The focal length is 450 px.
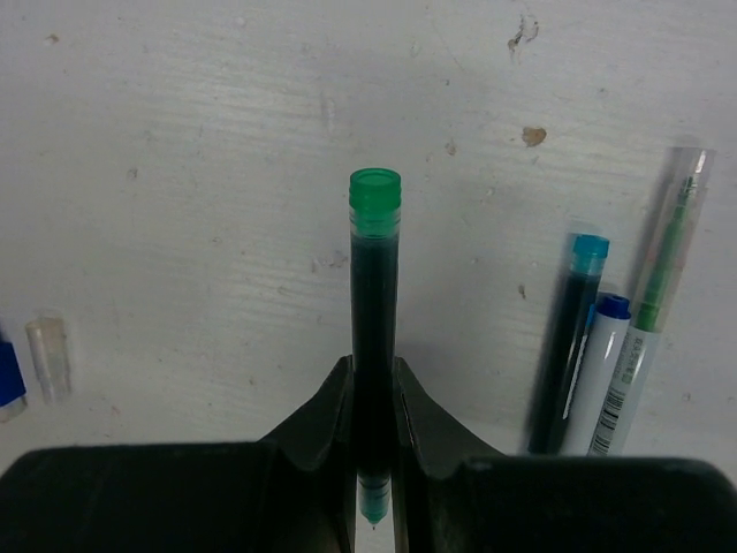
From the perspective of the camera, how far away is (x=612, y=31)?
0.394 feet

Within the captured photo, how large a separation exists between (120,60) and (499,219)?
0.126 meters

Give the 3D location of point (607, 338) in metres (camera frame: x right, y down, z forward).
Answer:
(0.072, 0.017, 0.141)

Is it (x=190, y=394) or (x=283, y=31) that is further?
(x=190, y=394)

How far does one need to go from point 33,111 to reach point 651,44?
187 millimetres

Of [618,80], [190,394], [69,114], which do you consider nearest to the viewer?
[618,80]

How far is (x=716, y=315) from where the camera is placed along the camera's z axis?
13.8 centimetres

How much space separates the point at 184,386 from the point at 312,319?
0.059m

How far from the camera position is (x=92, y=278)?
0.529 feet

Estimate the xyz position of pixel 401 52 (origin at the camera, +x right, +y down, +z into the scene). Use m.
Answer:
(0.007, -0.066, 0.128)

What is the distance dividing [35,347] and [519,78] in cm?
19.7

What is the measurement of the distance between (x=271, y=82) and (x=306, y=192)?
0.034 meters

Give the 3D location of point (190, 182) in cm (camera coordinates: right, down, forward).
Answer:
(-6.1, -3.3, 14.6)

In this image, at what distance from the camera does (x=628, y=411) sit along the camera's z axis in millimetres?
150

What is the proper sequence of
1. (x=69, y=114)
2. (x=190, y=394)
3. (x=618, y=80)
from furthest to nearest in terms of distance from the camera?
(x=190, y=394) → (x=69, y=114) → (x=618, y=80)

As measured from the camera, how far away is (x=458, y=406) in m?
0.158

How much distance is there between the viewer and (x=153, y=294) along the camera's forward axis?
0.160 m

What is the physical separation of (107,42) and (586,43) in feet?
0.460

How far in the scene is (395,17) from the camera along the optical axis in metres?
0.125

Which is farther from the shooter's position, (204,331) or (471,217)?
(204,331)

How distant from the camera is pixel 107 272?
0.524ft

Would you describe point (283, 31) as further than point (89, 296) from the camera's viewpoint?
No

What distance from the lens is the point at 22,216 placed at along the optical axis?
0.516 feet
